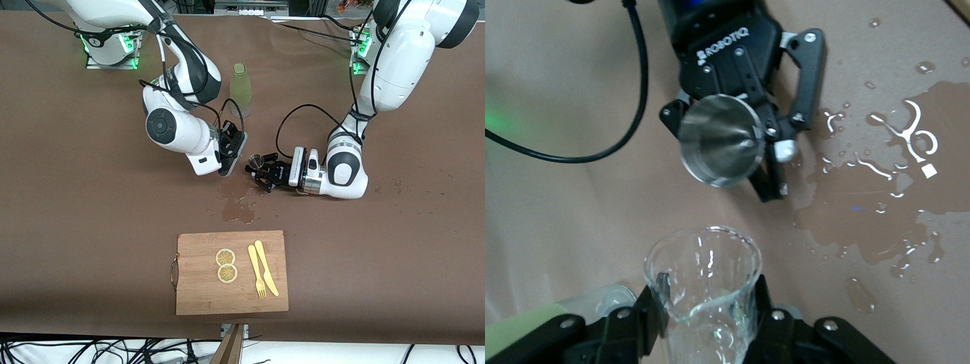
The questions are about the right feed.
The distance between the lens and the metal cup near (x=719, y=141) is 19.1 centimeters.
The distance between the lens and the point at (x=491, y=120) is 49.6 centimeters.
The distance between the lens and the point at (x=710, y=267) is 16.1 centimeters.
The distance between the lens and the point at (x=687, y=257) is 16.3 centimeters.
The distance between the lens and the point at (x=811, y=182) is 27.2 centimeters.
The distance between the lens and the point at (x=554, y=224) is 41.4 centimeters.
